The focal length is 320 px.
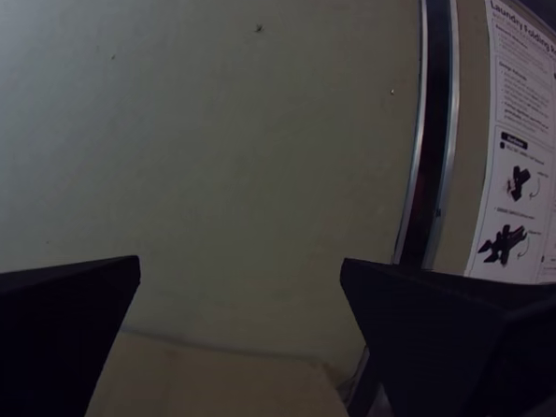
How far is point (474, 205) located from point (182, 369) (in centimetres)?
71.8

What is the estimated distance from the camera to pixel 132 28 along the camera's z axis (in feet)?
1.77

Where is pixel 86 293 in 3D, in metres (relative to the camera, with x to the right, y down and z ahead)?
(-0.047, 0.022, 0.069)

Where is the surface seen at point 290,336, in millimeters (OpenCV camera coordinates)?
(31, 274, 653)

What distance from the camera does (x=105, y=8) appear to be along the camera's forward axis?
1.720 ft

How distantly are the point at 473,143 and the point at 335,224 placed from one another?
0.40 metres

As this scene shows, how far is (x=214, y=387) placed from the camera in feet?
1.60

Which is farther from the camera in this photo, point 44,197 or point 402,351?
point 44,197

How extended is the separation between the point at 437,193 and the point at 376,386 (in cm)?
48.5

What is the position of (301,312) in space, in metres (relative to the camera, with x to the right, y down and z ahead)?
(0.052, 0.219, 0.651)

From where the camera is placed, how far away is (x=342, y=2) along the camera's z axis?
0.59 metres

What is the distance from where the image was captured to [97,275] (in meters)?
0.07

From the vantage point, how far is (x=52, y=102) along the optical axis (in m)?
0.53

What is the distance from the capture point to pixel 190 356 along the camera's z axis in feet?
1.86

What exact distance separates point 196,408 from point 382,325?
466 millimetres

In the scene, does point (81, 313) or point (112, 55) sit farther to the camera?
point (112, 55)

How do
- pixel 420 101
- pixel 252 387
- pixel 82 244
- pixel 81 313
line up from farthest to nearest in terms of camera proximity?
pixel 420 101
pixel 82 244
pixel 252 387
pixel 81 313

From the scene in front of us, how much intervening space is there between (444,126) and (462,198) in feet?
0.55

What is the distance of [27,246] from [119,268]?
27.34 inches

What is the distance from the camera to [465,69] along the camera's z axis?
630mm

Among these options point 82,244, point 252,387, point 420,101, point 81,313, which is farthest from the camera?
point 420,101

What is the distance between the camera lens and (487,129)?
65.3 centimetres

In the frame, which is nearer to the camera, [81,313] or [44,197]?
[81,313]
